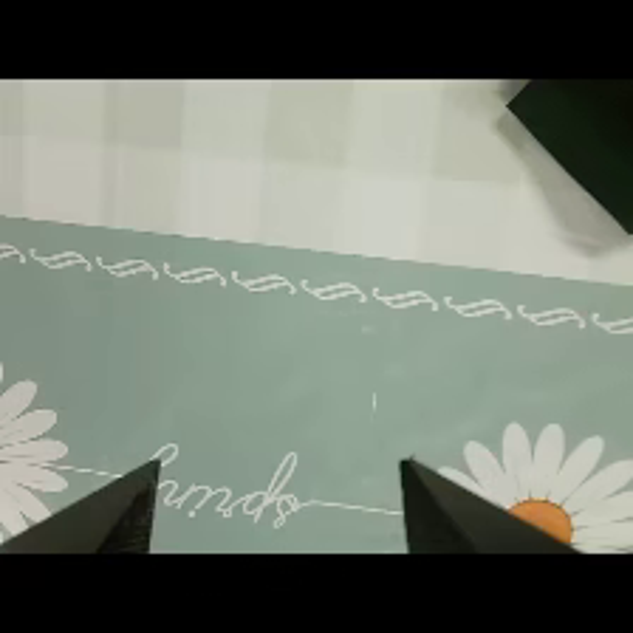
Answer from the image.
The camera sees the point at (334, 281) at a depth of 325 mm.
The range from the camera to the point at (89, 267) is 338 mm.
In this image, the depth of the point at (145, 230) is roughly 330 mm.
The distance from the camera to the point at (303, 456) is 350 mm.
